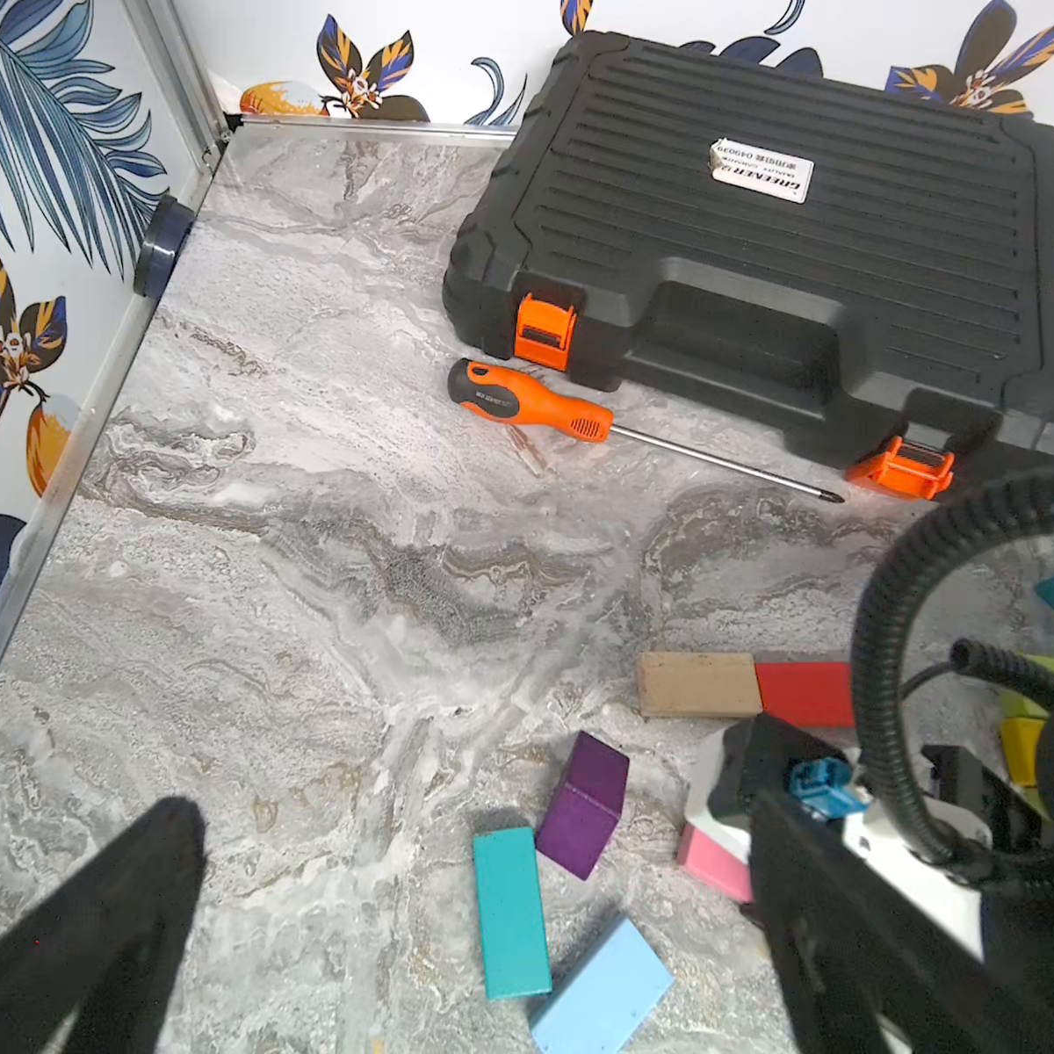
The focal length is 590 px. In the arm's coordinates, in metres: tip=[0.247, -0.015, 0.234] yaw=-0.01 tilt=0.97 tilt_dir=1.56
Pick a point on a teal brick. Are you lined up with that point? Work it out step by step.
Teal brick: at (503, 854)
Spot straight below the gripper: (477, 841)
Error right in the picture ~ 0.013 m
Error up in the picture ~ -0.005 m
Picture right, in the arm's axes = (cos(yaw), sin(yaw)) = (cos(-0.01), sin(-0.01)) = (1.000, -0.010)
Picture up, in the arm's axes = (-sin(yaw), cos(yaw)) = (0.010, 1.000)
Move = error right * picture right + error up * picture up = 0.013 * (1.000, -0.010) + (-0.005) * (0.010, 1.000) = (0.013, -0.005) m
Goal = tip + move = (0.247, -0.015) + (0.013, -0.005) = (0.260, -0.020) m
Length of the move = sqrt(0.013**2 + (-0.005)**2) = 0.014 m
Lined up (within 0.02 m)? 0.014 < 0.02, so yes
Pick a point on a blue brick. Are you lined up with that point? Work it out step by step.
Blue brick: at (615, 985)
Spot straight below the gripper: (477, 841)
Error right in the picture ~ 0.061 m
Error up in the picture ~ -0.052 m
Picture right, in the arm's axes = (cos(yaw), sin(yaw)) = (cos(-0.01), sin(-0.01)) = (1.000, -0.010)
Picture up, in the arm's axes = (-sin(yaw), cos(yaw)) = (0.010, 1.000)
Move = error right * picture right + error up * picture up = 0.061 * (1.000, -0.010) + (-0.052) * (0.010, 1.000) = (0.060, -0.053) m
Goal = tip + move = (0.247, -0.015) + (0.060, -0.053) = (0.307, -0.068) m
Length of the move = sqrt(0.060**2 + (-0.053)**2) = 0.080 m
Lined up (within 0.02 m)? 0.080 >= 0.02, so no
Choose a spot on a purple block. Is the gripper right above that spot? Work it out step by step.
Purple block: at (586, 810)
Spot straight below the gripper: (477, 841)
Error right in the picture ~ 0.052 m
Error up in the picture ~ 0.012 m
Picture right, in the arm's axes = (cos(yaw), sin(yaw)) = (cos(-0.01), sin(-0.01)) = (1.000, -0.010)
Picture up, in the arm's axes = (-sin(yaw), cos(yaw)) = (0.010, 1.000)
Move = error right * picture right + error up * picture up = 0.052 * (1.000, -0.010) + 0.012 * (0.010, 1.000) = (0.052, 0.011) m
Goal = tip + move = (0.247, -0.015) + (0.052, 0.011) = (0.299, -0.004) m
Length of the move = sqrt(0.052**2 + 0.011**2) = 0.053 m
Lined up (within 0.02 m)? 0.053 >= 0.02, so no
